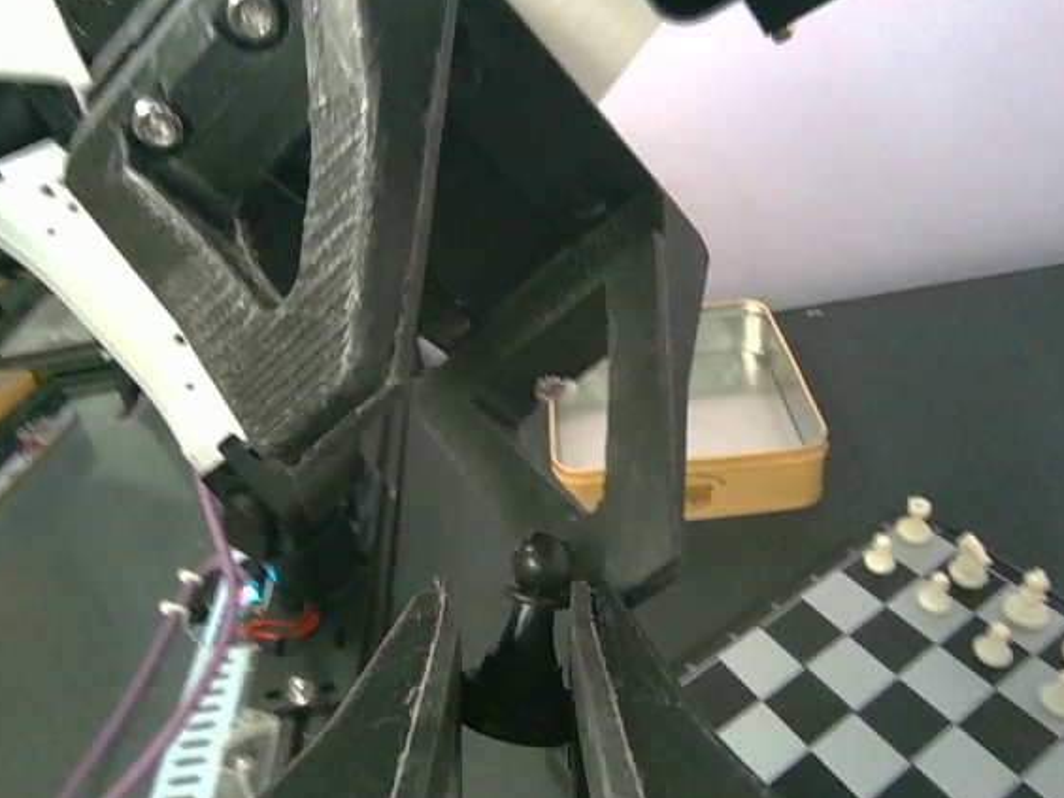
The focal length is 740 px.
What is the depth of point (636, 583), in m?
0.098
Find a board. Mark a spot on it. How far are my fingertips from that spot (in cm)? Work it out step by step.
Where the fingertips would meet: at (513, 629), depth ≈ 9.6 cm
Board: at (853, 698), depth ≈ 37.9 cm
Ahead = object depth − fingertip depth = 37.9 − 9.6 = 28.3 cm
Right of the fingertips ≈ 18.4 cm
Down from the fingertips ≈ 13.6 cm
Distance = √(ahead² + right² + down²) = √(28.3² + 18.4² + 13.6²) = 36.4 cm
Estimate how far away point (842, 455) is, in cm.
53.2
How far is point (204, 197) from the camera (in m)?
0.108
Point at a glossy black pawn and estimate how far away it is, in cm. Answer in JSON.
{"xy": [514, 698], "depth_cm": 8.9}
